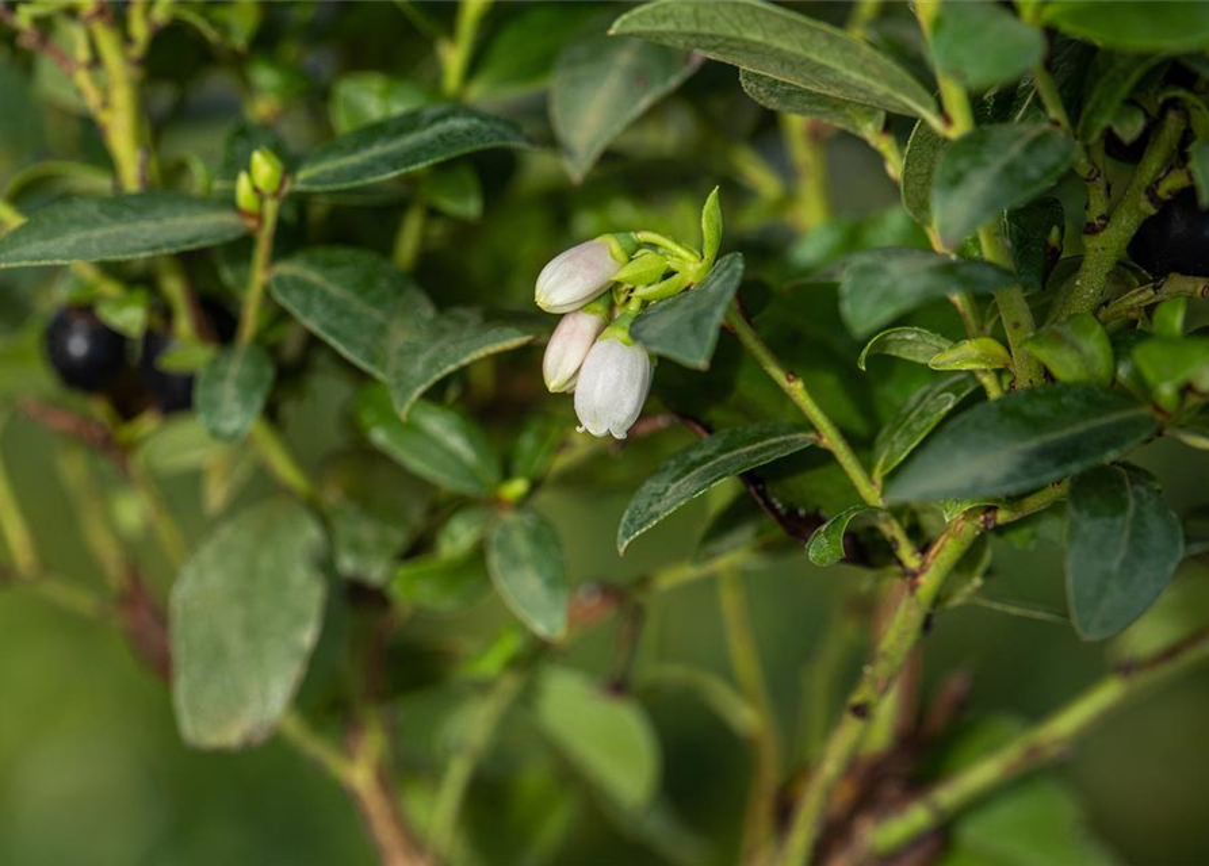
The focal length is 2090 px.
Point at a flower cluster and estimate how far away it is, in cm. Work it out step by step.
Pixel: (593, 338)
Edge pixels: (576, 246), (615, 437)
Size in the image = √((615 - 576)² + (437 - 246)²) = 195 px
Real size ≈ 1.8 cm
Depth = focal length · real size / size in the image = 2090 · 1.8 / 195 = 19.3 cm
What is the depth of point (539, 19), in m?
0.269
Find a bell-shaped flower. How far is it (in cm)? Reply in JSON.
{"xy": [612, 386], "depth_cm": 18.9}
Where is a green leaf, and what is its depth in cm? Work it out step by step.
Pixel: (1022, 444)
Edge pixels: (890, 482), (1144, 409)
Size in the image = √((1144 - 890)² + (482 - 409)²) = 264 px
Real size ≈ 2.1 cm
Depth = focal length · real size / size in the image = 2090 · 2.1 / 264 = 16.6 cm
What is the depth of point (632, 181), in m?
0.289
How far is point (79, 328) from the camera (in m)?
0.258
